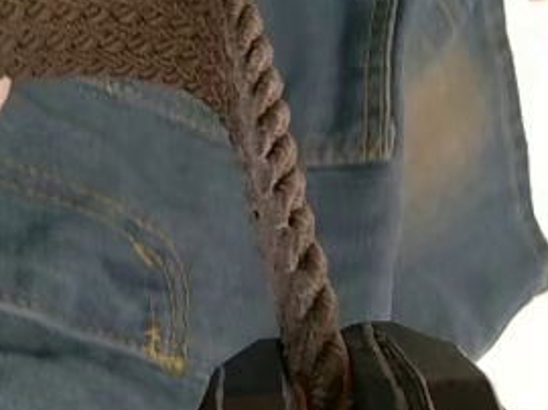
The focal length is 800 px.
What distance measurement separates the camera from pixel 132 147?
9.50 inches

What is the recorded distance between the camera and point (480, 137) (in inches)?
16.94

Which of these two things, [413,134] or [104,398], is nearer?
[104,398]

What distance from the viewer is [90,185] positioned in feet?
0.73

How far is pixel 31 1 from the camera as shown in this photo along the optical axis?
128mm

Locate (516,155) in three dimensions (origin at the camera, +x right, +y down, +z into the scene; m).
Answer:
(0.135, -0.027, 0.458)

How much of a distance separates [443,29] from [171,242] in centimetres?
19.9

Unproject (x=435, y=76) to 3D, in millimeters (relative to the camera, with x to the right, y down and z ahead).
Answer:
(76, -60, 391)

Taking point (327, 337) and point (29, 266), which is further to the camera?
point (29, 266)

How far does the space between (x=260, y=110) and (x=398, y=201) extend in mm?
236

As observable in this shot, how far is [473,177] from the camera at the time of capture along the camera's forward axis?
0.42m

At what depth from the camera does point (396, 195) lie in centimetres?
32.7

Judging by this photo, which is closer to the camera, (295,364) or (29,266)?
(295,364)

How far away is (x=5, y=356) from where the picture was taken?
0.20 metres

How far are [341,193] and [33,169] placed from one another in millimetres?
135

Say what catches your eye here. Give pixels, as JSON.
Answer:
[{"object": "braided belt", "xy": [203, 53]}]

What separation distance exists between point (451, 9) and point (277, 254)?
0.32 meters

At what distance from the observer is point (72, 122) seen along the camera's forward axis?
0.737 feet
